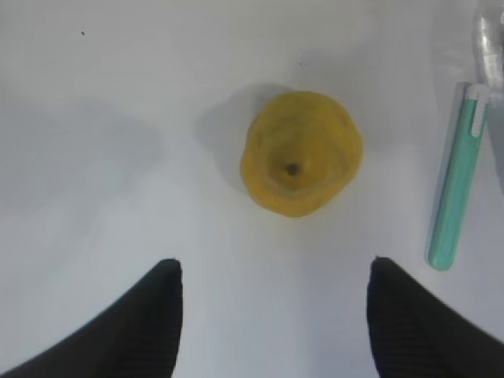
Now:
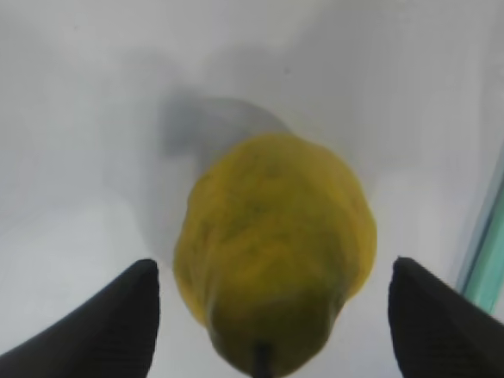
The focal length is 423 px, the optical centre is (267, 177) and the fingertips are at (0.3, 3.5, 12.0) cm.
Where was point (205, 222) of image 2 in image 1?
[257, 131]
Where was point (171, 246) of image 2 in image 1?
[238, 163]
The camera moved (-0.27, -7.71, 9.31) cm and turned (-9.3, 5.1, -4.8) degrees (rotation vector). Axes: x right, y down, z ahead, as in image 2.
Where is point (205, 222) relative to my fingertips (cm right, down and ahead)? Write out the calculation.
In image 1: (257, 131)
Lens distortion: small
Without the rotation = (257, 131) rotated by (9.3, -5.1, 4.8) degrees = (225, 57)
Parallax in y = 57 - 222 = -165 px
Pixels from centre = 57 - 177 = -120 px
Depth = (focal length * move down - pixels from centre * move ahead) / parallax = (423 * (-7.71) - (-120) * 9.31) / (-165) = (-3261.33 - (-1117.2)) / (-165) = -2144.13 / (-165) = 13.0 cm
Right of the camera = (x - centre x) * depth / focal length = (205 - 267) * 13.0 / 423 = -1.9 cm
Down from the camera = (y - centre y) * depth / focal length = (222 - 177) * 13.0 / 423 = 1.4 cm
From the fingertips = (right, down, depth) - fingertips = (-1.9, 1.4, 13.0) - (0.3, 3.5, 12.0) = (-2.2, -2.1, 1.0) cm
Between the fingers? no
